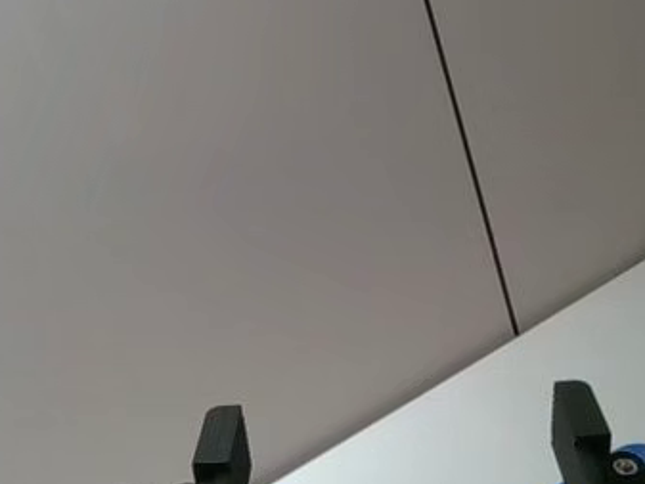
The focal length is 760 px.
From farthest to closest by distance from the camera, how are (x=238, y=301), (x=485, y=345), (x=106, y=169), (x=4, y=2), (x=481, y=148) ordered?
(x=485, y=345) → (x=481, y=148) → (x=238, y=301) → (x=106, y=169) → (x=4, y=2)

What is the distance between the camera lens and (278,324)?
51.9cm

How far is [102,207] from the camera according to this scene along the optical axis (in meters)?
0.456

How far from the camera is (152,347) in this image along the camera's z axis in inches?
19.18

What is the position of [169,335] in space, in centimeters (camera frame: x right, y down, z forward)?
(-9.6, 5.8, 49.0)

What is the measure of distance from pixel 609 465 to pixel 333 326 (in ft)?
1.264

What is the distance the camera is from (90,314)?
467mm

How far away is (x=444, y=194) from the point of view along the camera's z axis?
21.71 inches

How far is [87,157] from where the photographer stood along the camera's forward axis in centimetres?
44.6

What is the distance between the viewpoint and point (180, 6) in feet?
1.463

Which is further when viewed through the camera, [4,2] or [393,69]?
[393,69]

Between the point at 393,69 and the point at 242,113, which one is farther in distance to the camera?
the point at 393,69

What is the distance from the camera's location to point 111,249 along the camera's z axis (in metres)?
0.464

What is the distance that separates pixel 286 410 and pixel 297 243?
0.384ft

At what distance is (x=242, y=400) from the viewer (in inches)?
20.50

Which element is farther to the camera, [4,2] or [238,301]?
[238,301]

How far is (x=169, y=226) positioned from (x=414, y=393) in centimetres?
23.0

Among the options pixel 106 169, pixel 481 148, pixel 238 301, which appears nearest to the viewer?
pixel 106 169

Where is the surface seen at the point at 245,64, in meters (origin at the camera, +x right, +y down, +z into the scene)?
(-0.048, -0.112, 0.470)

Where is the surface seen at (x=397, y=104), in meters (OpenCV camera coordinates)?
(0.052, -0.096, 0.519)

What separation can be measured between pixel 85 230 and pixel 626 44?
1.432ft

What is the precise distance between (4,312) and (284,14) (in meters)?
0.243

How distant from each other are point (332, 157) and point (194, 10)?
132 mm
